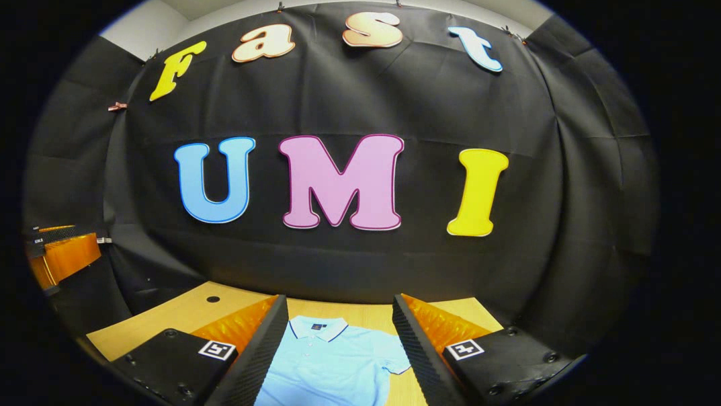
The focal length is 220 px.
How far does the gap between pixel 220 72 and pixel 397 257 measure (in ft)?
3.257

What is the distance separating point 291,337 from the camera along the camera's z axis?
46.2cm

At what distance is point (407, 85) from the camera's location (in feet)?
1.776

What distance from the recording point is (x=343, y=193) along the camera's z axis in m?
0.596

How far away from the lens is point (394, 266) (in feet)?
2.139

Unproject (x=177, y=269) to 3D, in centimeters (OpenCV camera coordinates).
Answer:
(-74.8, 32.1, 61.1)

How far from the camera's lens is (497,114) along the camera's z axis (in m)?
0.548

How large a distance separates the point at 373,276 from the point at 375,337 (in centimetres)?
22.8

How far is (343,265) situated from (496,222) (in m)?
0.526

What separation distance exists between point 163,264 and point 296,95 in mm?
909

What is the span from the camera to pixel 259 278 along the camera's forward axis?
68.9cm

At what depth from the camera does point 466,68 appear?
0.525 metres

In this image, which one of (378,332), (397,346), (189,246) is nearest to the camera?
(397,346)

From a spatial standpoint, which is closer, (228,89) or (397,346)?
(397,346)

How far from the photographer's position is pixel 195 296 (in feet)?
1.895

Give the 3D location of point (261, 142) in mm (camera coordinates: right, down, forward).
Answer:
(-300, -210, 585)

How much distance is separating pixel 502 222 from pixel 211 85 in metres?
1.170

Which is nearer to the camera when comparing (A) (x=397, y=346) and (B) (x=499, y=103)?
(A) (x=397, y=346)

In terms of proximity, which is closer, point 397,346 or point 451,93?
point 397,346

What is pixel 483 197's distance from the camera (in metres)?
0.593

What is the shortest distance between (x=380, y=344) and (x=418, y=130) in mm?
672

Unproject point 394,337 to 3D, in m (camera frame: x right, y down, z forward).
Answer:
(0.107, 0.427, 0.496)

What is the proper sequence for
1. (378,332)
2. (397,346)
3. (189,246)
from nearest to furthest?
1. (397,346)
2. (378,332)
3. (189,246)
